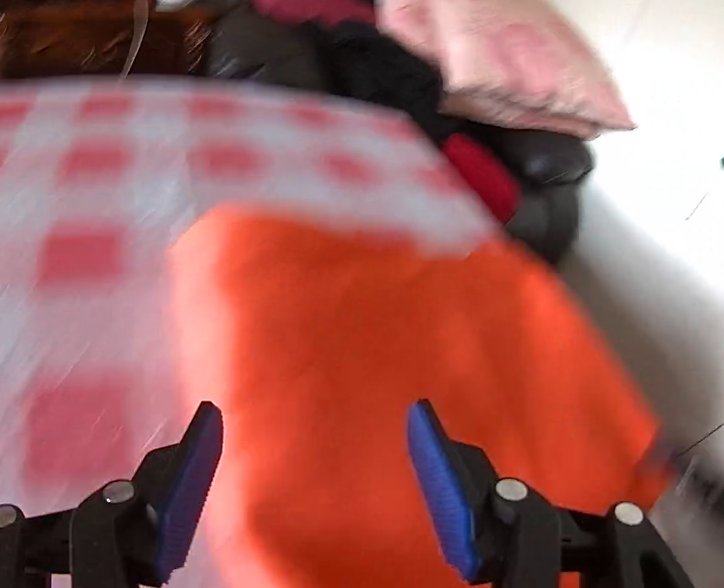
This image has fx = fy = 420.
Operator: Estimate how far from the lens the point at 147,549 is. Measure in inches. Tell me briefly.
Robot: From where the picture was taken, the point at 147,549 is about 2.4 in away.
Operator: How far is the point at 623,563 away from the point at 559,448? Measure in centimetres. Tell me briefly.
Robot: The Euclidean distance from the point at 623,563 to the point at 559,448 measures 16.1 cm.
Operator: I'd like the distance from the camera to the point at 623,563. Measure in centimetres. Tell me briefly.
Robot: Measured from the camera, the point at 623,563 is 5.4 cm away.
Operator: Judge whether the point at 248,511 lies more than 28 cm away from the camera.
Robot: no
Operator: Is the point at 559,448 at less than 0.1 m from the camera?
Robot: no
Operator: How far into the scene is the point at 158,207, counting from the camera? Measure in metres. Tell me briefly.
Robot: Along the camera's viewing axis, the point at 158,207 is 0.251 m out.
